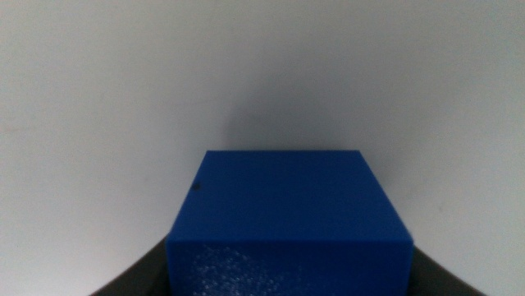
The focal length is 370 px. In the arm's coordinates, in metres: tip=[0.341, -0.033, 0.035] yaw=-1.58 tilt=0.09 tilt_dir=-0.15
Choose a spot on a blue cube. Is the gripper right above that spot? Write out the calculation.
Blue cube: pixel (289, 228)
Spot straight below the gripper: (277, 228)
Offset right in the image: about 0.000 m
Offset up in the image: about 0.025 m
Image right, in the arm's axes = (cos(yaw), sin(yaw)) = (cos(-1.58), sin(-1.58)) = (-0.009, -1.000)
Image up, in the arm's axes = (-sin(yaw), cos(yaw)) = (1.000, -0.009)
Move = offset right * image right + offset up * image up = 0.000 * (-0.009, -1.000) + 0.025 * (1.000, -0.009) = (0.025, 0.000) m
Goal = tip + move = (0.341, -0.033) + (0.025, 0.000) = (0.366, -0.033) m
Length of the move = sqrt(0.025^2 + 0.000^2) = 0.025 m
Lined up (within 0.02 m)? 0.025 >= 0.02, so no
